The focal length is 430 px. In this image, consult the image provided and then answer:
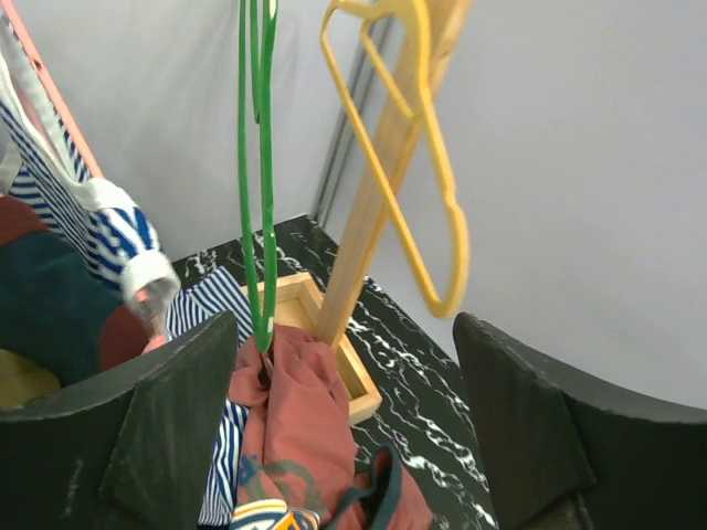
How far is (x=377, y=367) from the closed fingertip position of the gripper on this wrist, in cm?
54.0

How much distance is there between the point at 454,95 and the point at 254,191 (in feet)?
1.143

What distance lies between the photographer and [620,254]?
1.681 ft

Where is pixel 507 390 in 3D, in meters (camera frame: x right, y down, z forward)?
(0.037, 0.029, 0.103)

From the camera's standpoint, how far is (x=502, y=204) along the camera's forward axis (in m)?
0.598

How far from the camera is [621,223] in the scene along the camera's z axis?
500mm

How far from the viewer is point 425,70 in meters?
0.343

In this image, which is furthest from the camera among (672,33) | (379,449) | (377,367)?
(377,367)

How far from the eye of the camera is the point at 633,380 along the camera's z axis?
55.4 centimetres

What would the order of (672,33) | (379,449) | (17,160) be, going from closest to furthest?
(17,160) < (672,33) < (379,449)

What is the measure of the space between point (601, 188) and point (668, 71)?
0.429 feet

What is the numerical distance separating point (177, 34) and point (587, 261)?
1.796ft

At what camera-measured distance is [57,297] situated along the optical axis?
16.9 centimetres

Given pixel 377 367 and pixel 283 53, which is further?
pixel 377 367

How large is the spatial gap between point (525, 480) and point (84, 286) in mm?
167

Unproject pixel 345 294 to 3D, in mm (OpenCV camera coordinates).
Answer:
(-12, 32, 539)

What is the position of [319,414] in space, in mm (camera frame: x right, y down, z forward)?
(-36, 150, 444)

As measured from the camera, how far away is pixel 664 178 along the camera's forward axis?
1.490 ft

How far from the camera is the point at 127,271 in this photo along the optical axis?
0.567 ft

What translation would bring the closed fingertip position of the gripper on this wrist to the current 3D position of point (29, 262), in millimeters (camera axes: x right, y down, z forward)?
(-124, -22, 15)

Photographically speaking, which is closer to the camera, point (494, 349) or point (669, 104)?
point (494, 349)

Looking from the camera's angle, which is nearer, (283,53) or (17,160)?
(17,160)

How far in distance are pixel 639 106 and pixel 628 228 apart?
0.438 feet

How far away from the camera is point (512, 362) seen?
10.1 centimetres

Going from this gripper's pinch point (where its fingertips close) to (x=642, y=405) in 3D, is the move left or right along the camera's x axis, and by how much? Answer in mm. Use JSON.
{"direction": "right", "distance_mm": 50}

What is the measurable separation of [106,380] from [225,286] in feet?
1.734

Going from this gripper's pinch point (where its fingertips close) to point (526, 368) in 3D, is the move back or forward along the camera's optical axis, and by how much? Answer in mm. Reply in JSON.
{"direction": "back", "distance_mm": 55}
